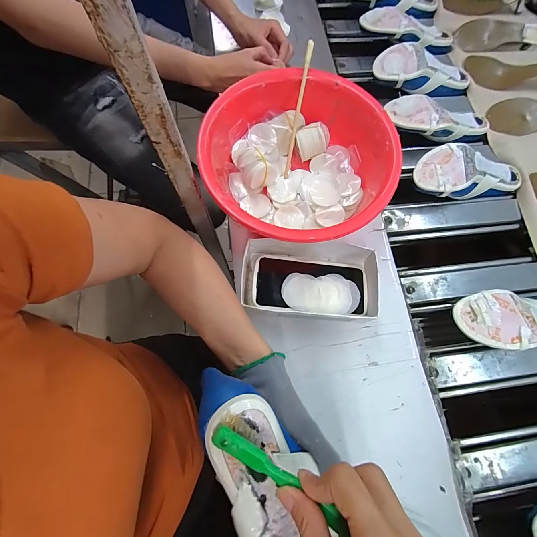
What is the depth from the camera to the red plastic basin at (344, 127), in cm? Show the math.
Opposite edges: (196, 153), (401, 153)
True size across the line of sight ≈ 31.6 cm
Size in pixels = 401 - 196 = 205 px
Focal length ≈ 310 px
Depth = focal length · true size / size in pixels = 310 · 31.6 / 205 = 47.8 cm
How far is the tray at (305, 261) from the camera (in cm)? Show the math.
Opposite edges: (242, 272), (379, 284)
True size across the line of sight ≈ 20.0 cm
Size in pixels = √((379 - 242)² + (284 - 272)²) = 138 px
Depth = focal length · true size / size in pixels = 310 · 20.0 / 138 = 44.9 cm
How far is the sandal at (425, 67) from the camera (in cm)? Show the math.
Opposite edges: (379, 54), (465, 93)
True size across the line of sight ≈ 20.2 cm
Size in pixels = √((465 - 379)² + (93 - 54)²) = 94 px
Depth = focal length · true size / size in pixels = 310 · 20.2 / 94 = 66.6 cm
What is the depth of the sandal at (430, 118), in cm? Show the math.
Opposite edges: (386, 103), (483, 136)
True size across the line of sight ≈ 20.0 cm
Size in pixels = √((483 - 386)² + (136 - 103)²) = 102 px
Depth = focal length · true size / size in pixels = 310 · 20.0 / 102 = 60.8 cm
